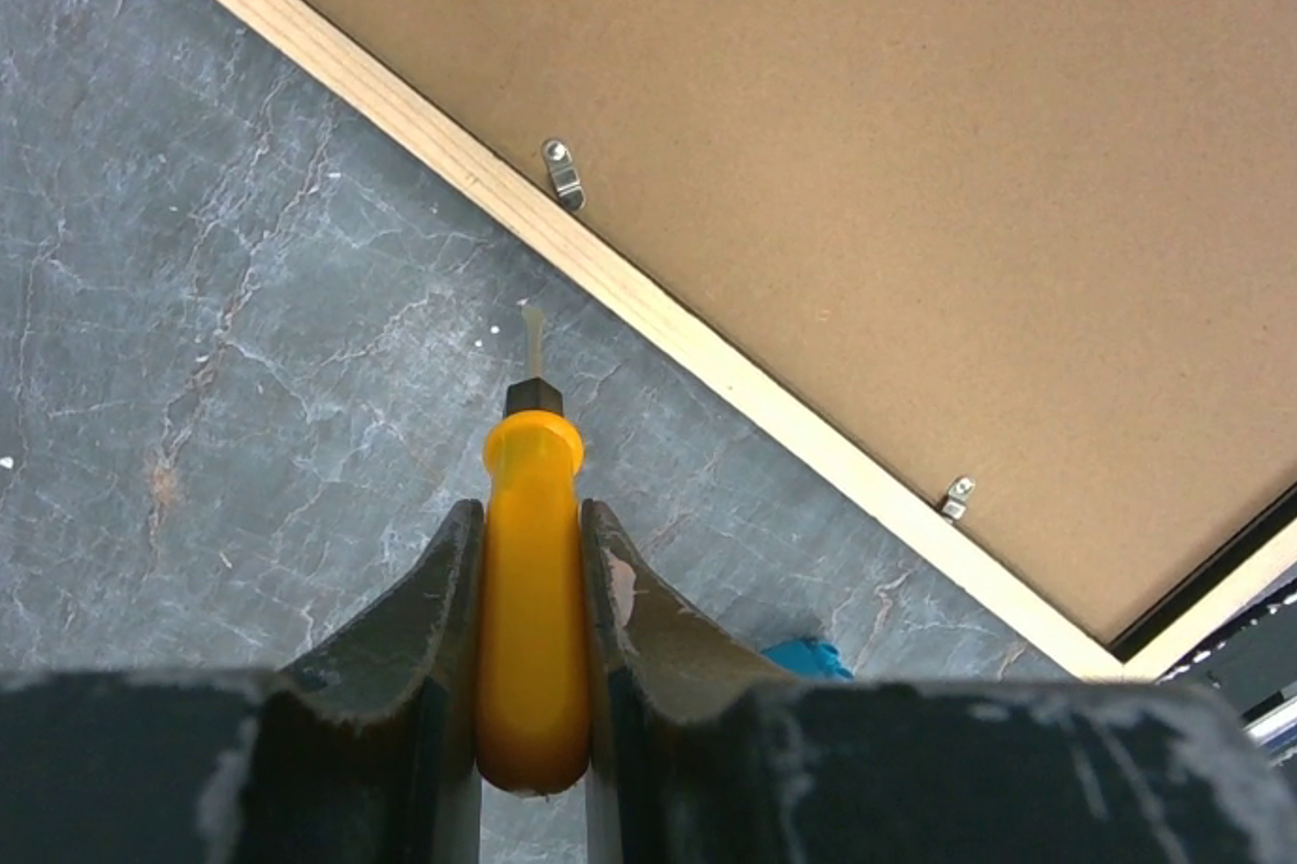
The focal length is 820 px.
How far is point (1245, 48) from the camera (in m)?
0.248
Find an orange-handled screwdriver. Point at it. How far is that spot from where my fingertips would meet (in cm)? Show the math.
Where the fingertips would meet: at (535, 517), depth ≈ 14.9 cm
Orange-handled screwdriver: at (533, 584), depth ≈ 10.5 cm
Forward = object depth - fingertip depth = 10.5 - 14.9 = -4.4 cm
Right of the fingertips ≈ 0.0 cm
Down from the fingertips ≈ 0.3 cm
Straight-line distance = √(forward² + right² + down²) = √((-4.4)² + 0.0² + 0.3²) = 4.4 cm
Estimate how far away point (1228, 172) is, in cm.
26.0
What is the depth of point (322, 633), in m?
0.320
